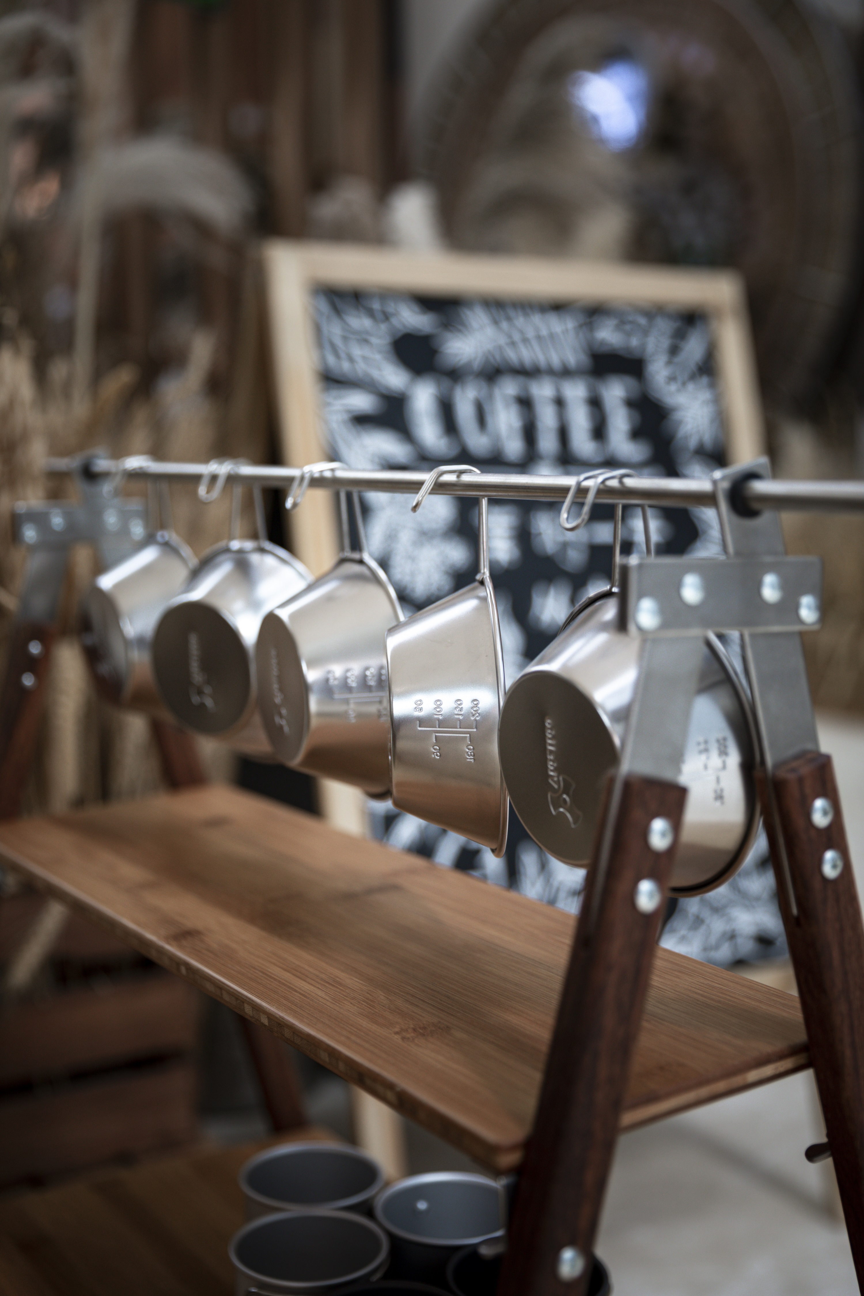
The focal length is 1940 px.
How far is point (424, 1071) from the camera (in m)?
0.829
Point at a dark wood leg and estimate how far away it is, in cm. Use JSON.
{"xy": [275, 1076], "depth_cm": 130.3}
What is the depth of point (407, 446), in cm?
156.2
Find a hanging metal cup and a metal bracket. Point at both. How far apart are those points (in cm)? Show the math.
Hanging metal cup: at (592, 732), depth ≈ 81.8 cm
Metal bracket: at (720, 596), depth ≈ 80.4 cm
Offset across the image ≈ 7.7 cm
Depth offset = 81.8 - 80.4 = 1.4 cm
Distance = √(offset across the image² + depth offset²) = √(7.7² + 1.4²) = 7.8 cm
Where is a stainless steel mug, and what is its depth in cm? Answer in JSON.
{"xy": [450, 706], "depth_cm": 88.0}
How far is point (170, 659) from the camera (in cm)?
104.1
